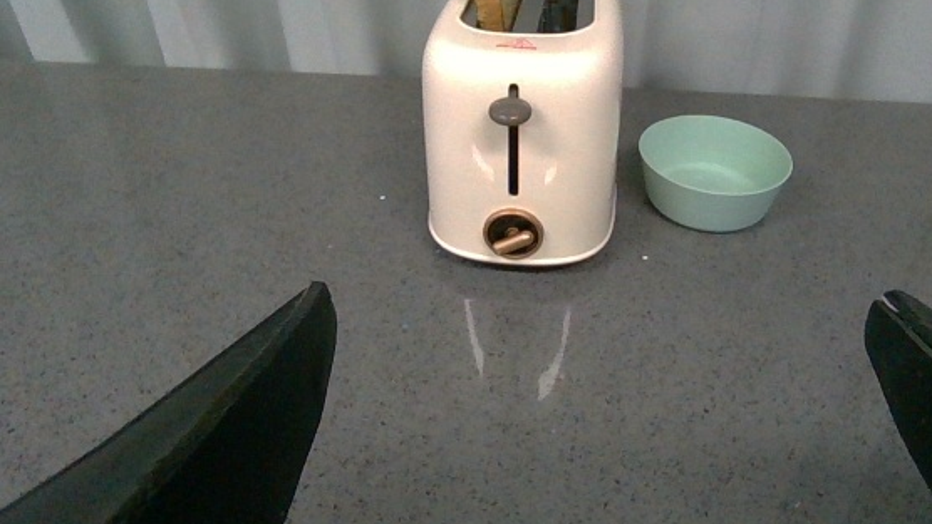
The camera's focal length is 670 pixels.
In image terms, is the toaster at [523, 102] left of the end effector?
Yes
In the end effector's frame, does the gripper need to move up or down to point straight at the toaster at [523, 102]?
Down
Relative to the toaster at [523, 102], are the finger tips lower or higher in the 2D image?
Lower
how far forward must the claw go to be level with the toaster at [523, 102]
Around 27.4 cm
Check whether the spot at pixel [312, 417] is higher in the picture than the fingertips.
No
